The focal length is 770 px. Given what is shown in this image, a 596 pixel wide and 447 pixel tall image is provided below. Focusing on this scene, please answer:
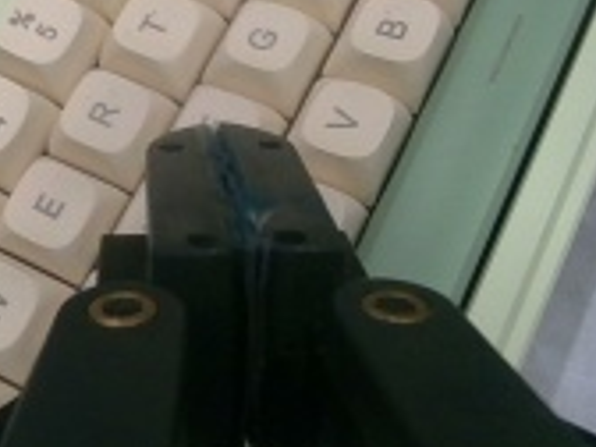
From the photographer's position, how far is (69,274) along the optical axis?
12.2 cm

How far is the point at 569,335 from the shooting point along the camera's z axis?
0.143 meters

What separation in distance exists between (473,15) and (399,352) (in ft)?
0.275

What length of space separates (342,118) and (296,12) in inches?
0.87

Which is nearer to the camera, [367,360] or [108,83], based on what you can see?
[367,360]

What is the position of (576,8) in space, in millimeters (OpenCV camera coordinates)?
(45, -35, 136)

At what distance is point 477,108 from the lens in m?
0.128

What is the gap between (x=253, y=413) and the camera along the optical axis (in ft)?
0.292

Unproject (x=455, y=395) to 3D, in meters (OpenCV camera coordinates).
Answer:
(0.013, 0.015, 0.068)

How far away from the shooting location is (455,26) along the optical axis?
14.0 centimetres

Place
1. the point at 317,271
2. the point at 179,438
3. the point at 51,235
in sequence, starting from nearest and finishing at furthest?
the point at 179,438 → the point at 317,271 → the point at 51,235

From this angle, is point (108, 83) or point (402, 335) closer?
point (402, 335)

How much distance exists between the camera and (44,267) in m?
0.122

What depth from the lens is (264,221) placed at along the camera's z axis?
89 mm

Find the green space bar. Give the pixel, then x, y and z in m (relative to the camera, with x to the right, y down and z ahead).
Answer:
(487, 83), at (0.029, -0.022, 0.130)

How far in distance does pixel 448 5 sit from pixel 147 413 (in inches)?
3.90

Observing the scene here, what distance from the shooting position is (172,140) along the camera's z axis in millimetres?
113
